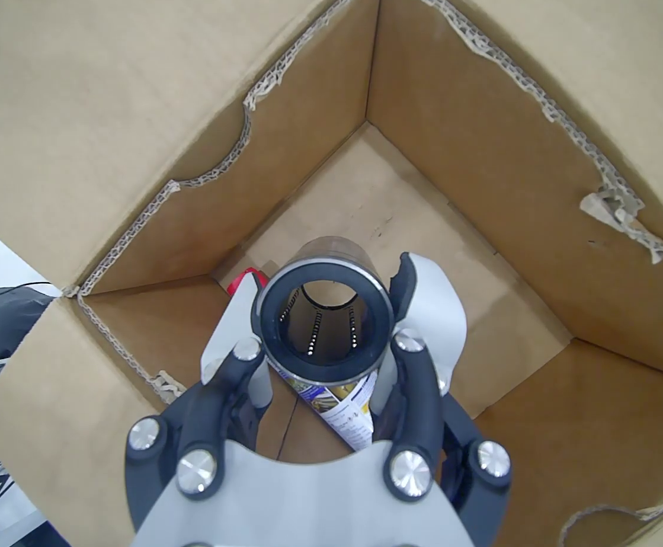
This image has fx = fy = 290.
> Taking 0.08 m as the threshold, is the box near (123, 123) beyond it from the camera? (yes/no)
yes
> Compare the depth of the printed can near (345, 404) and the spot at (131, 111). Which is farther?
The printed can near (345, 404) is farther.
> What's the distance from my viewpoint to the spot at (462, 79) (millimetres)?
Roughly 142 mm from the viewpoint.
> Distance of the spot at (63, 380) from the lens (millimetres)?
I'd estimate 132 mm.
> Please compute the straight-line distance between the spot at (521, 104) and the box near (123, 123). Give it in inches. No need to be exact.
Estimated: 7 in.
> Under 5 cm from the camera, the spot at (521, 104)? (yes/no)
no
